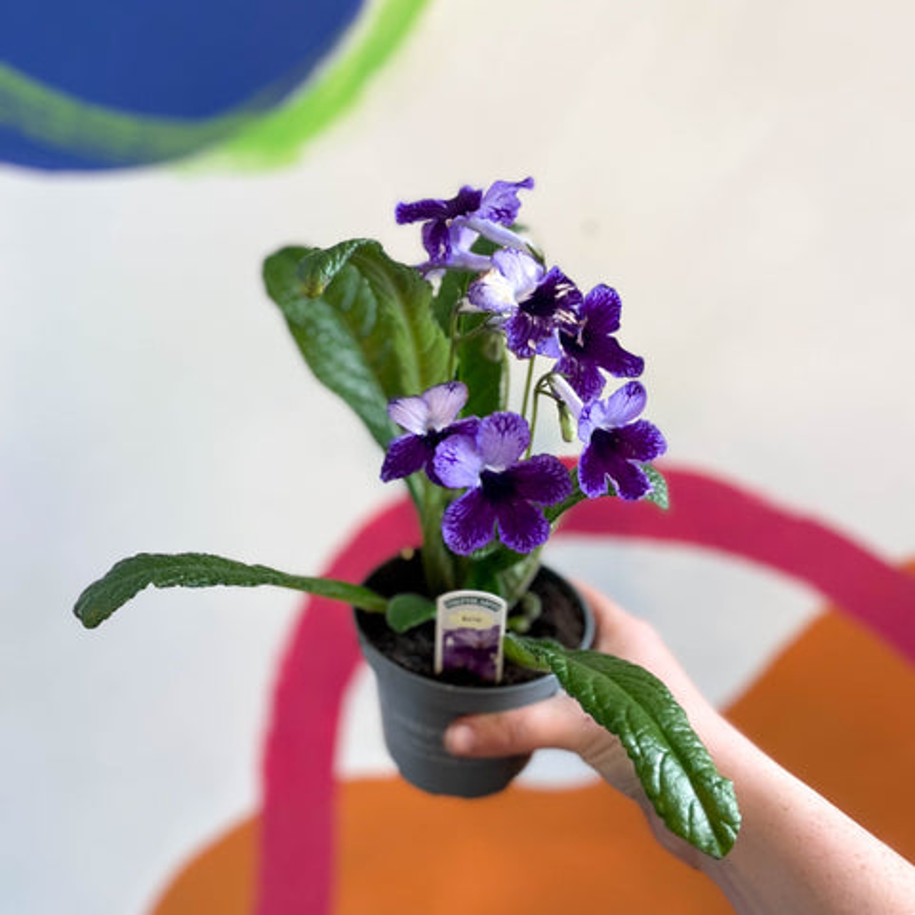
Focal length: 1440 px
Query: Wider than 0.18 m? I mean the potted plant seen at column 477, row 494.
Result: Yes.
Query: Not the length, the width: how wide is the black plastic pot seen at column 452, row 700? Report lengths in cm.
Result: Maybe 9.0 cm.
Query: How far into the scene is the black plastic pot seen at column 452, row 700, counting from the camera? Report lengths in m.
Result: It's roughly 0.552 m from the lens.
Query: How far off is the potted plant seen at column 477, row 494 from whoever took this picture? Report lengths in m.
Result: Close to 0.487 m.
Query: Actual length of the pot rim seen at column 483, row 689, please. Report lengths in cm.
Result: Somewhere around 8.8 cm.
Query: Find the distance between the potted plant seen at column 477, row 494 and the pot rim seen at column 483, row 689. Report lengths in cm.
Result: Straight line: 9.5 cm.
